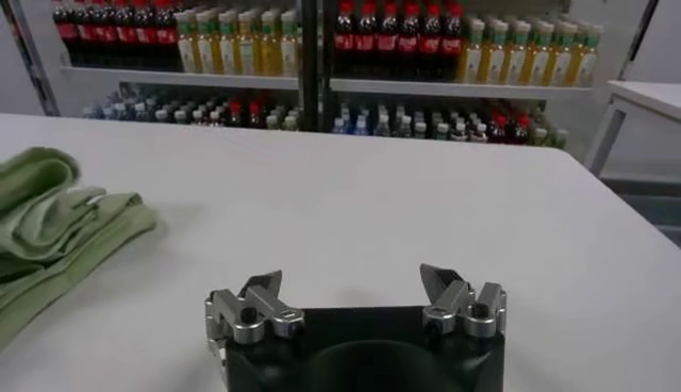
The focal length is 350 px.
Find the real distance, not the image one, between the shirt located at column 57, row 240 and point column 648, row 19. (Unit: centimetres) About 141.4 cm.
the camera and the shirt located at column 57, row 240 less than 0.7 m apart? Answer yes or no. yes
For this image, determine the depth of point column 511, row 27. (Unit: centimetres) It's 112.6 cm away.
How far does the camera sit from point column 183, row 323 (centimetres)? Maybe 26.8 cm.
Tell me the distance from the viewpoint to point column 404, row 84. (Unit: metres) Somewhere near 1.183 m.
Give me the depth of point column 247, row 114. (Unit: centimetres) Around 134.7 cm.
